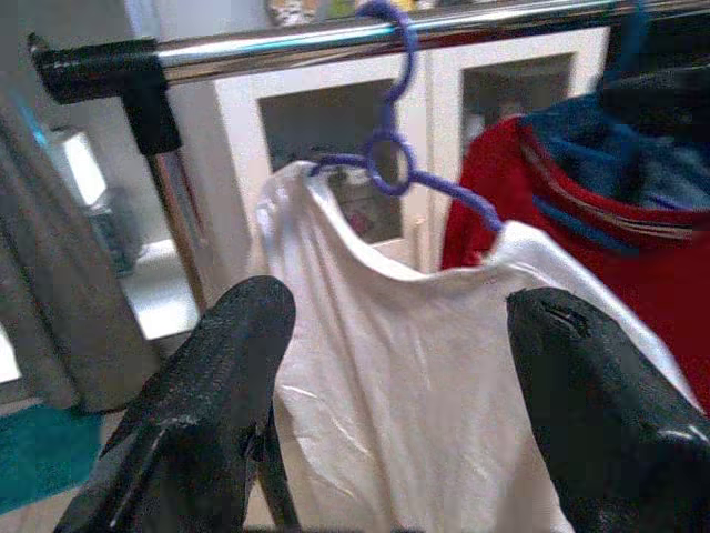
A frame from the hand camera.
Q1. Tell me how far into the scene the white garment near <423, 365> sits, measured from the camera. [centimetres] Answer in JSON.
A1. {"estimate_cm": 31}

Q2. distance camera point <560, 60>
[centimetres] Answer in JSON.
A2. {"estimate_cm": 84}

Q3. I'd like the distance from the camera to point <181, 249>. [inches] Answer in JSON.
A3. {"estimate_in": 11}

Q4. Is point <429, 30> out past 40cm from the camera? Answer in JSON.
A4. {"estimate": false}

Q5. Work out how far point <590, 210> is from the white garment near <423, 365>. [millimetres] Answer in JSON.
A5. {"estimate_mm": 156}

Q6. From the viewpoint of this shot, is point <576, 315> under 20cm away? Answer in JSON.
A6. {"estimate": true}

